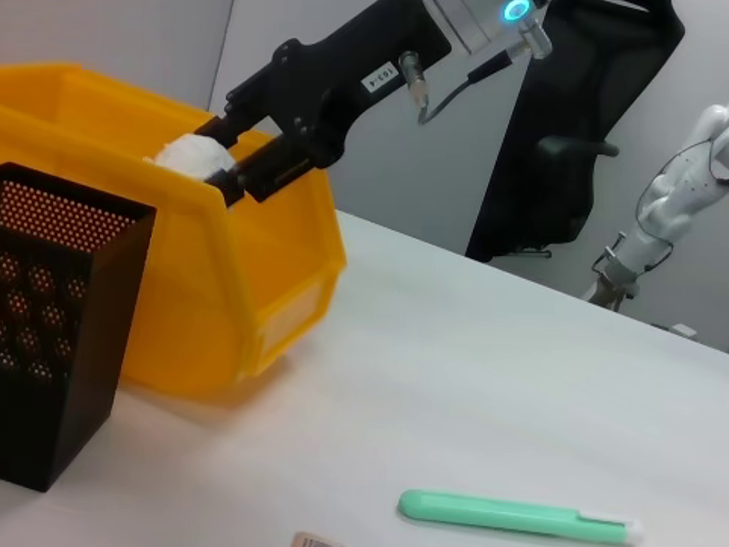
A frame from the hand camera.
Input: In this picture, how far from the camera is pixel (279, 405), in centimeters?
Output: I'd say 50.3 centimeters.
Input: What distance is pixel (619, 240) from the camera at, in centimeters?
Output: The camera is 209.1 centimeters from pixel (619, 240).
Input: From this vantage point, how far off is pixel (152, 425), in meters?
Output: It's roughly 0.452 meters from the lens.
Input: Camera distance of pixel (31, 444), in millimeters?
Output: The camera is 375 millimeters from pixel (31, 444).
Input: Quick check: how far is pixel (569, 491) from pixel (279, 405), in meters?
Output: About 0.164 meters, straight-line.
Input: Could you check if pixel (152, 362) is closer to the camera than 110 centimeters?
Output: Yes
